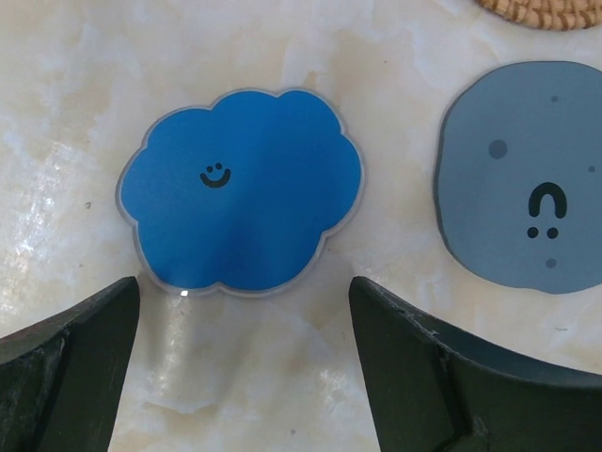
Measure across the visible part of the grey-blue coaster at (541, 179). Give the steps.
Physical span ≈ 8.4 cm
Edges: (543, 61), (543, 291)
Apparent span = 291 − 61 = 230 px
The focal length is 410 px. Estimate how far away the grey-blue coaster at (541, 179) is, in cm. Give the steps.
Depth = focal length × physical span / apparent span = 410 × 8.4 / 230 = 15.0 cm
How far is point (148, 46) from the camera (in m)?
0.143
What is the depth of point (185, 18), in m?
0.143
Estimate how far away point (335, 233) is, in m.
0.151
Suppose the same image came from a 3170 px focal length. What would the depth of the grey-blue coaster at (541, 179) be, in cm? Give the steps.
Depth = focal length × physical span / apparent span = 3170 × 8.4 / 230 = 115.8 cm
